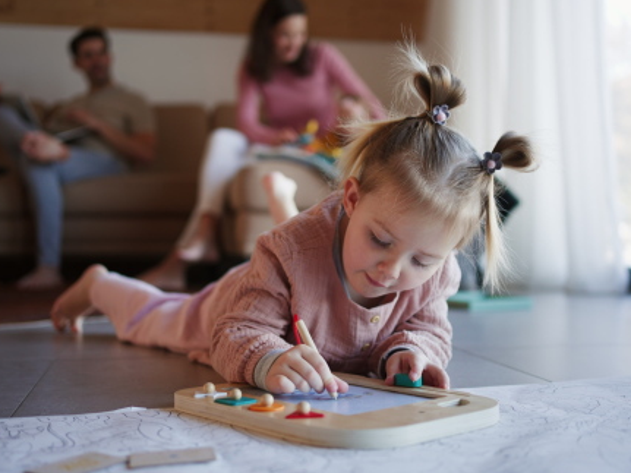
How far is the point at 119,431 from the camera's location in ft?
2.63

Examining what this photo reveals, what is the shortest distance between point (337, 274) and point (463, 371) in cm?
28

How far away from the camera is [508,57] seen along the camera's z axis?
10.0 feet

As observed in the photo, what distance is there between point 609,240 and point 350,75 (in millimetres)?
1119

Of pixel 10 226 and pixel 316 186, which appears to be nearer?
pixel 316 186

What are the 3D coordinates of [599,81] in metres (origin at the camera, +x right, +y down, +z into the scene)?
(0.95, -0.52, 2.69)

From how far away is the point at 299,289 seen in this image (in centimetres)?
106

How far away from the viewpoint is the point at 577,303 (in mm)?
2392

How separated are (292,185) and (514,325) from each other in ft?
2.01

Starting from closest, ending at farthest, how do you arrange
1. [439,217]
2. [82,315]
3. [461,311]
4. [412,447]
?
[412,447]
[439,217]
[82,315]
[461,311]

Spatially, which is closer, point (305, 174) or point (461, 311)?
point (461, 311)

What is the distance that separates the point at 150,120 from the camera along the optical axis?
3.62 metres

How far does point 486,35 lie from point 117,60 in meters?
1.88

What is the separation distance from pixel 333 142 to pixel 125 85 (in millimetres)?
1838

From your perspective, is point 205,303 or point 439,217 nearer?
point 439,217

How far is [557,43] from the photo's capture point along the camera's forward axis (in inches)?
111

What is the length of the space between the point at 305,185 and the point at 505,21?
1.09 m

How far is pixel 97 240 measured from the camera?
134 inches

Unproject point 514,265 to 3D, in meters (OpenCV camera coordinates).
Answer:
(0.77, 0.11, 3.10)

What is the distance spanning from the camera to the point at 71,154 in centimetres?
334

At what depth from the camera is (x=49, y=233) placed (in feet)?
10.4

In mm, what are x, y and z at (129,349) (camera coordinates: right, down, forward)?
(-345, 209, 1502)

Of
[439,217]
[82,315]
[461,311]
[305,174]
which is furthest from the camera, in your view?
[305,174]
